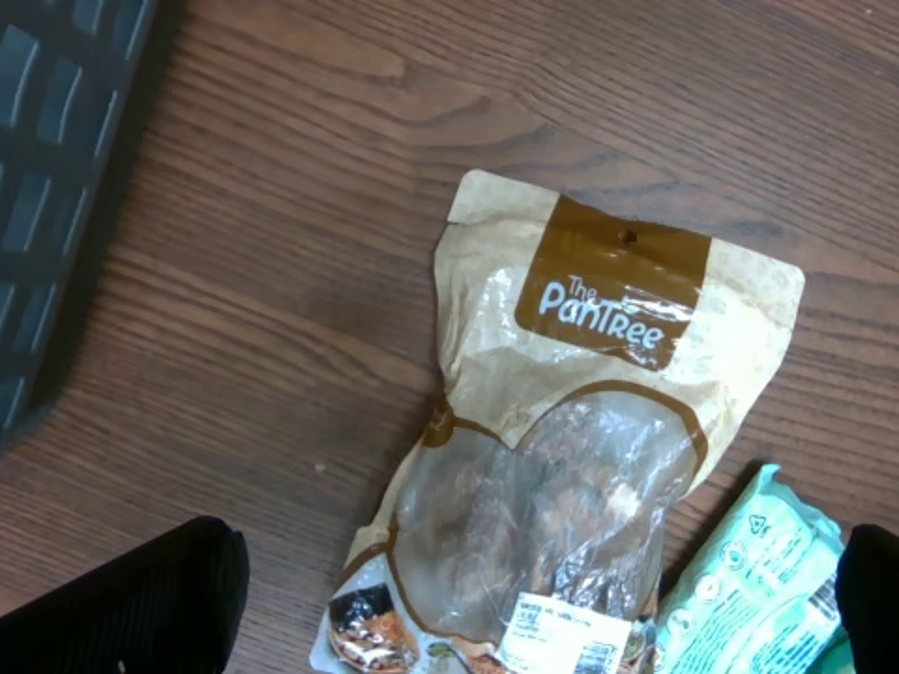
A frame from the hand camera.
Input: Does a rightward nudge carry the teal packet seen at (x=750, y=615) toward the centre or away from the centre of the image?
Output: away from the centre
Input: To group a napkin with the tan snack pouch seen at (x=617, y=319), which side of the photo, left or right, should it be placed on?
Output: right
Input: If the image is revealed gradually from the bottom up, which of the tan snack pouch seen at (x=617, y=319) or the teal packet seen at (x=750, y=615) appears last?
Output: the tan snack pouch
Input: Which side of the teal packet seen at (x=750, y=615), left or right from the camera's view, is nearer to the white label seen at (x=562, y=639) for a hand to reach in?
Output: left
